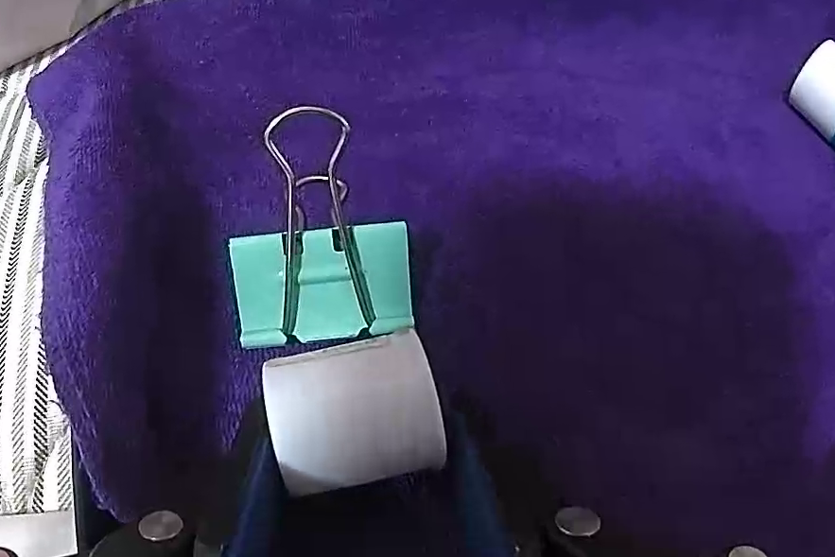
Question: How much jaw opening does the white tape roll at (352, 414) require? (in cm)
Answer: 3.1 centimeters

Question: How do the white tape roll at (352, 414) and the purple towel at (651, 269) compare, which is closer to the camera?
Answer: the white tape roll

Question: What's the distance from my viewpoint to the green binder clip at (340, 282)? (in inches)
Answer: 5.2 inches

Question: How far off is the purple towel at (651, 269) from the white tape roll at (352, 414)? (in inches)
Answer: 3.8 inches

